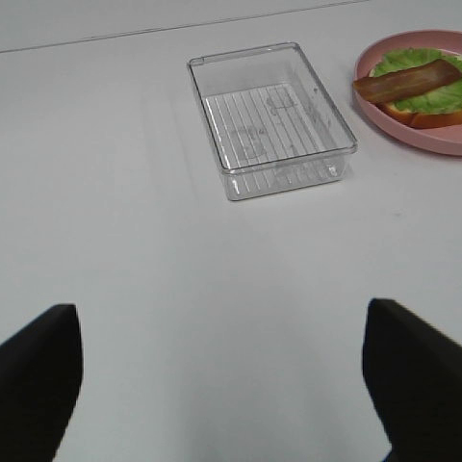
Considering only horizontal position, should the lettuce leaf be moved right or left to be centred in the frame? Left.
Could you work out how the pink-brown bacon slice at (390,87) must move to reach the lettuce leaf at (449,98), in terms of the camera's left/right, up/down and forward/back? 0.061 metres right, 0.015 metres down, 0.008 metres back.
